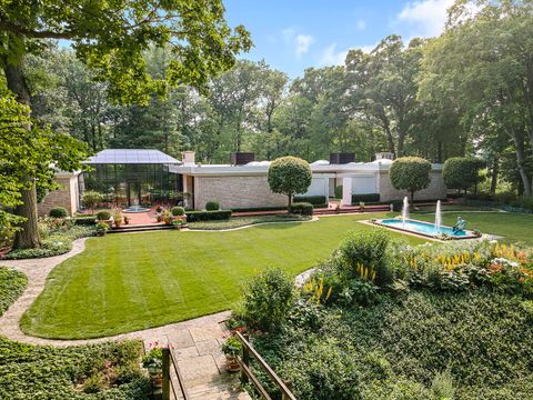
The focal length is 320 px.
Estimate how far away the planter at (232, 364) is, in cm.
530.9
